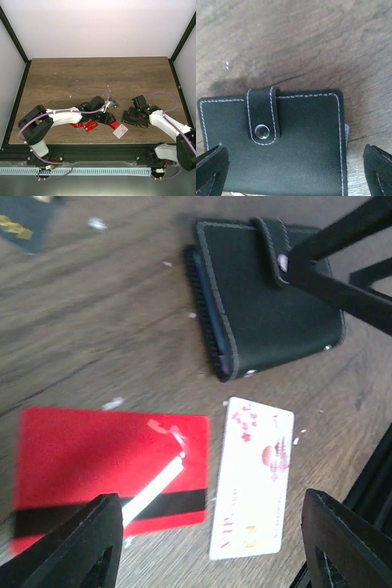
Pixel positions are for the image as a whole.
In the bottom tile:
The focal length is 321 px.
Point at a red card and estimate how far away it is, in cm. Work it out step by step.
Location: (109, 469)
Edge pixels: (15, 480), (206, 490)
Span in pixels = sqrt((206 - 15)^2 + (490 - 480)^2) = 191 px
Physical span ≈ 8.5 cm
Distance = focal length * physical span / span in pixels = 321 * 8.5 / 191 = 14.3 cm
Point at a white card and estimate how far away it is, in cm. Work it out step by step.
Location: (254, 478)
Edge pixels: (244, 557), (260, 404)
Span in pixels = sqrt((260 - 244)^2 + (557 - 404)^2) = 154 px
Physical span ≈ 8.7 cm
Distance = focal length * physical span / span in pixels = 321 * 8.7 / 154 = 18.1 cm
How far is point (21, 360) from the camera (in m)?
0.12
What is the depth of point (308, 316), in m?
0.19
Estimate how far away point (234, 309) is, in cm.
15.9
